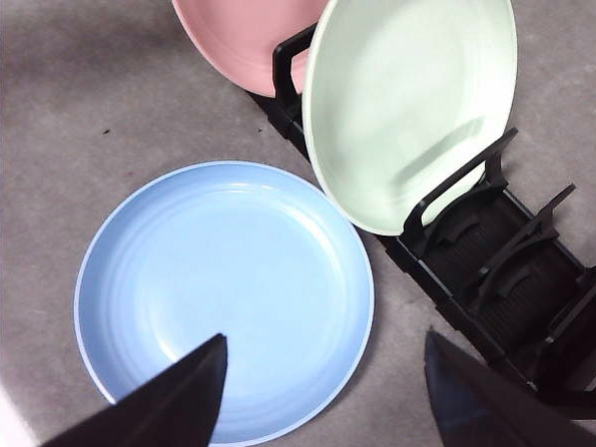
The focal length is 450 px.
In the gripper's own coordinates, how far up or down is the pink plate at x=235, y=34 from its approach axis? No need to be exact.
9 centimetres up.
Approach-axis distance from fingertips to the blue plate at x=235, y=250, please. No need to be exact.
21 centimetres.
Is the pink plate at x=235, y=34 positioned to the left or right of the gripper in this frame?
Left.
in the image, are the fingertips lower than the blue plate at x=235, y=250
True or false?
True.
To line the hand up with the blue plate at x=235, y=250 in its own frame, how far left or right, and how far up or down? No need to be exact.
7 centimetres left / 6 centimetres down.
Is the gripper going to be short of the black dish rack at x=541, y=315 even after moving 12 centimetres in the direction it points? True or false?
True.
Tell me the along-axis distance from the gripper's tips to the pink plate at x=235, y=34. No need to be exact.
28 centimetres.
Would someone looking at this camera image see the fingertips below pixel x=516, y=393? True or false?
False.
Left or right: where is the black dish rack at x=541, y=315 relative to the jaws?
Right.
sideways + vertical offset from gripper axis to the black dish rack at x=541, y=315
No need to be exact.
17 centimetres right / 11 centimetres down.
